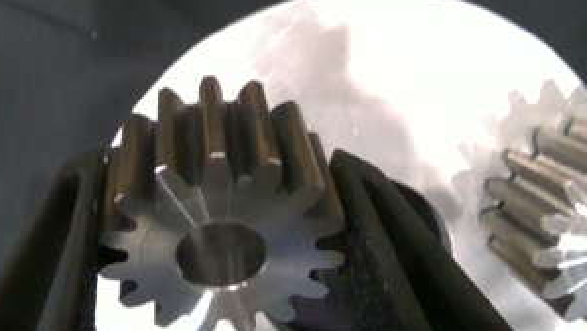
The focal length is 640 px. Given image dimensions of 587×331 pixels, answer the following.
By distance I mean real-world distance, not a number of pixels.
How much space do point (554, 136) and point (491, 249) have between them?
0.102 ft

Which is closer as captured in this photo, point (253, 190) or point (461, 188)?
point (253, 190)

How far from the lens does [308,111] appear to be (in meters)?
0.158

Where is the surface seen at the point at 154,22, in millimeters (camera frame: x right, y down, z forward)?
(-33, -34, 152)

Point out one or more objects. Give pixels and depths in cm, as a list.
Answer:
- white disc (396, 71): 15.9 cm

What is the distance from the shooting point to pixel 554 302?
5.87 inches

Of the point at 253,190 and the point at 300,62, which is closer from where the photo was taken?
the point at 253,190

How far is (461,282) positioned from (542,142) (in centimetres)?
8.0

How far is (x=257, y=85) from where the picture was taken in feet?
0.389

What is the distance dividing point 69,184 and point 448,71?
96 millimetres

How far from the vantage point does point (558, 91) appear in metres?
0.167

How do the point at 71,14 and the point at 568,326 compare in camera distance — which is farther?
the point at 568,326

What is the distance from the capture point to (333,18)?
0.502ft

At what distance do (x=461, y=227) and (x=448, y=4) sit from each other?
0.181ft

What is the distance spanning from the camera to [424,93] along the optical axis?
0.161m

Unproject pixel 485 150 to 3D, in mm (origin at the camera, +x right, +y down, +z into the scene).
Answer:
(45, -3, 168)

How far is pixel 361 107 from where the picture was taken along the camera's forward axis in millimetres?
160

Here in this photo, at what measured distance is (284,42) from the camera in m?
0.152
